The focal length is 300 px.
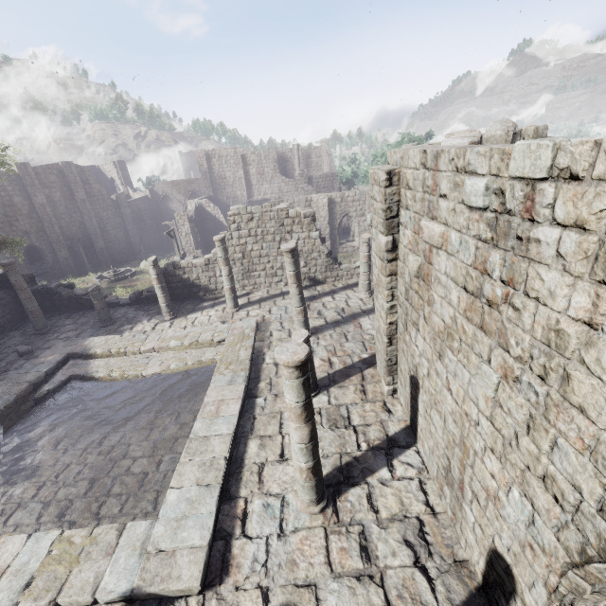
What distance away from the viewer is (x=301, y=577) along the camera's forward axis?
555 cm

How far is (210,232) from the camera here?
3831 centimetres

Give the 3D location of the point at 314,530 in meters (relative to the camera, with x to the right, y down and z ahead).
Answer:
(0.24, 4.69, 6.23)

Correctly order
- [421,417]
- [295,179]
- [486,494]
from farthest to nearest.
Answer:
[295,179], [421,417], [486,494]

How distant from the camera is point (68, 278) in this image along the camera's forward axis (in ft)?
113

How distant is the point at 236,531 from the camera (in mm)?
6324

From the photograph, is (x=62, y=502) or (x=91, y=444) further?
(x=91, y=444)

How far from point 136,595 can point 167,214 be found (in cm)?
4786

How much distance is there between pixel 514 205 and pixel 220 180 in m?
47.3

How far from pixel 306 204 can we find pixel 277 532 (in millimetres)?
25911

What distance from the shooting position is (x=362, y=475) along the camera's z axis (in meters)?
7.23

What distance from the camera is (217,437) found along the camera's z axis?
26.8 feet

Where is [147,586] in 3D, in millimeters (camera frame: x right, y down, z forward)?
(-2751, 5009, 5352)

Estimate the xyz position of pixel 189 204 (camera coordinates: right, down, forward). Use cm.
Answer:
(-1343, -1175, 3597)

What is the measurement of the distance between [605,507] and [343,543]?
15.6 ft

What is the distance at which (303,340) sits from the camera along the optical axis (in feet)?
29.1

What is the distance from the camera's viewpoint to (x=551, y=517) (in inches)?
136

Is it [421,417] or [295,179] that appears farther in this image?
[295,179]

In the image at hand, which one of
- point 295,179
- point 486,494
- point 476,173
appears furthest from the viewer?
point 295,179

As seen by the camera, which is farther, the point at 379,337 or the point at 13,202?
the point at 13,202

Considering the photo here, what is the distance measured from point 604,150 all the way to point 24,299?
20980mm

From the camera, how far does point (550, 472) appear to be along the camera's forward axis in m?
3.39

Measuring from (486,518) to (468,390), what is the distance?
2.02 metres
